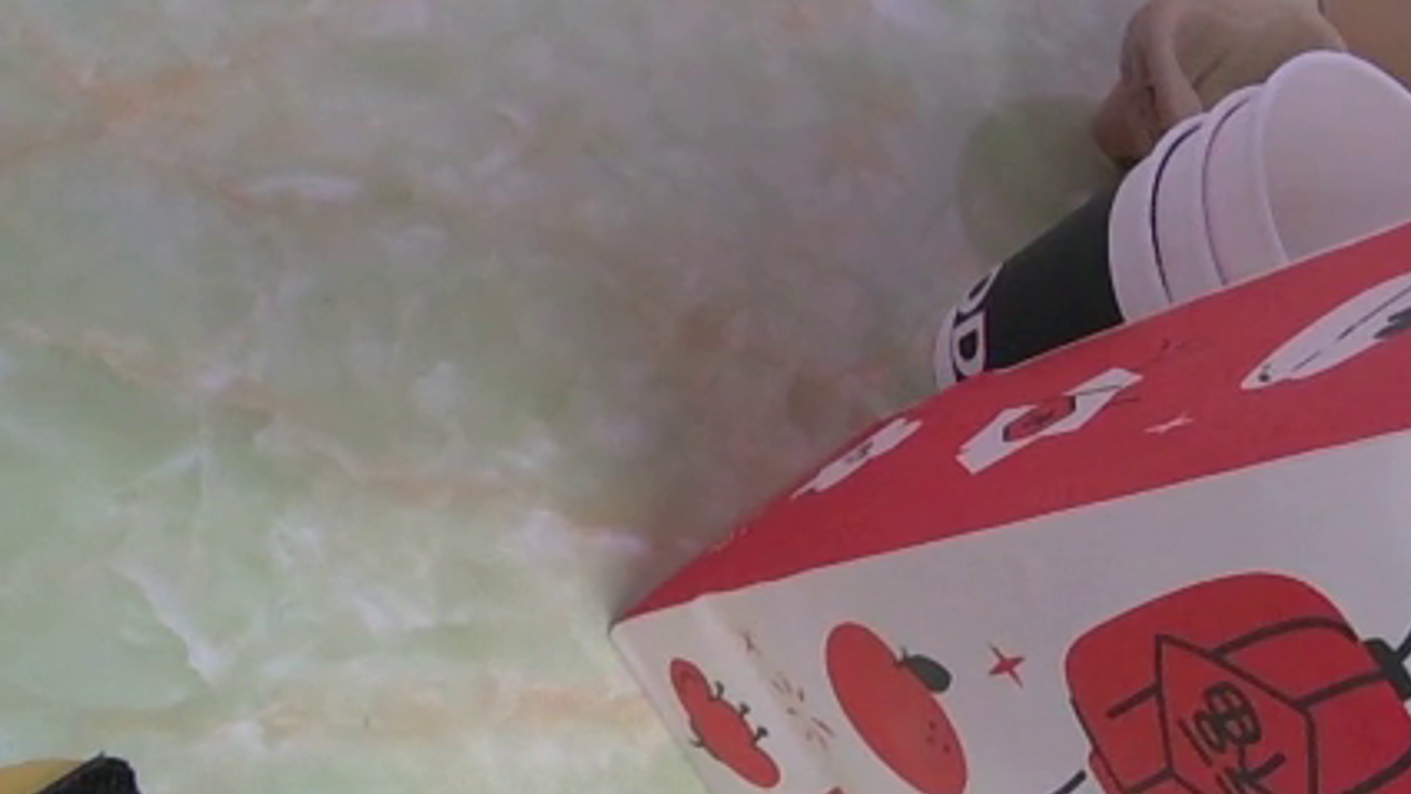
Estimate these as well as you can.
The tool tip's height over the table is 24 cm.
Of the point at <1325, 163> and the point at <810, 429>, the point at <1325, 163> is higher.
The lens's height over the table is 33 cm.
